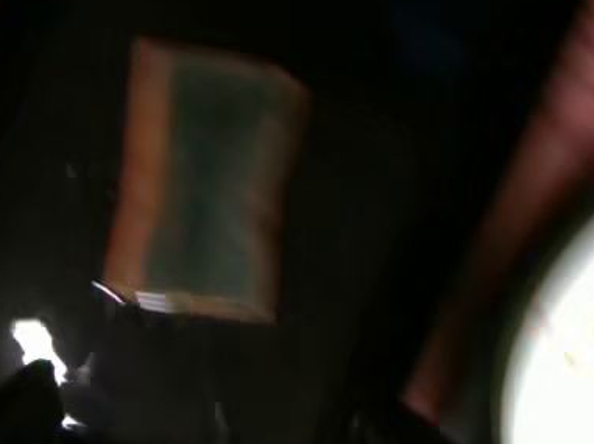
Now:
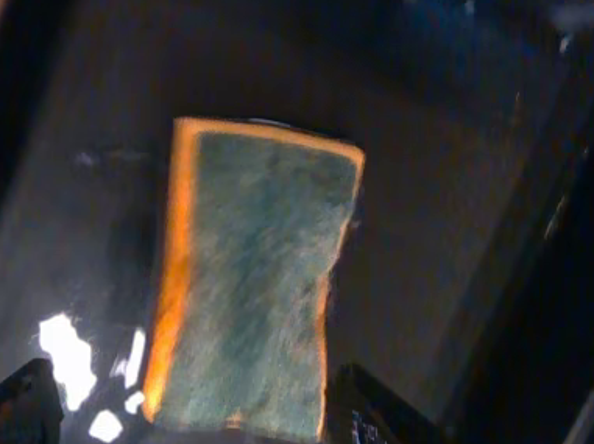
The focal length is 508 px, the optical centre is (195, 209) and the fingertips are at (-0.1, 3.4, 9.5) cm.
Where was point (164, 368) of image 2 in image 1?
[137, 255]
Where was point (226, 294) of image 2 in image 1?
[182, 191]
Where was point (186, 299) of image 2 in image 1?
[149, 195]
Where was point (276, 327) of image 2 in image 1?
[225, 220]
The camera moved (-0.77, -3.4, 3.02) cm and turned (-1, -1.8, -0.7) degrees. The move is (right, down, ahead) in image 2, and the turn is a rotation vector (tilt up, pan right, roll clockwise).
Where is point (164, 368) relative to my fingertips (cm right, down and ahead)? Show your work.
In image 1: (137, 255)
Lens distortion: small
With the camera's turn undone = (137, 255) rotated by (1, 1.8, 0.7) degrees = (153, 245)
Shift in y = 245 - 368 = -123 px
Pixels from centre = 245 - 209 = 36 px
Depth = (focal length * move down - pixels from centre * move ahead) / shift = (508 * (-3.4) - 36 * 3.02) / (-123) = (-1727.2 - 108.72) / (-123) = -1835.92 / (-123) = 14.9 cm
Right of the camera = (x - centre x) * depth / focal length = (164 - 195) * 14.9 / 508 = -0.9 cm
Down from the camera = (y - centre y) * depth / focal length = (368 - 209) * 14.9 / 508 = 4.7 cm
From the fingertips = (right, down, depth) - fingertips = (-0.9, 4.7, 14.9) - (-0.1, 3.4, 9.5) = (-0.8, 1.3, 5.4) cm
Would the fingertips close on that exact spot? no
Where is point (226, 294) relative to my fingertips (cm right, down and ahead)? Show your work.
In image 1: (182, 191)
Lens distortion: small
With the camera's turn undone = (182, 191) rotated by (1, 1.8, 0.7) degrees = (198, 182)
Shift in y = 182 - 294 = -112 px
Pixels from centre = 182 - 209 = -27 px
Depth = (focal length * move down - pixels from centre * move ahead) / shift = (508 * (-3.4) - (-27) * 3.02) / (-112) = (-1727.2 - (-81.54)) / (-112) = -1645.66 / (-112) = 14.7 cm
Right of the camera = (x - centre x) * depth / focal length = (226 - 195) * 14.7 / 508 = 0.9 cm
Down from the camera = (y - centre y) * depth / focal length = (294 - 209) * 14.7 / 508 = 2.5 cm
From the fingertips = (right, down, depth) - fingertips = (0.9, 2.5, 14.7) - (-0.1, 3.4, 9.5) = (1.0, -0.9, 5.2) cm
Would the fingertips close on that exact spot? no
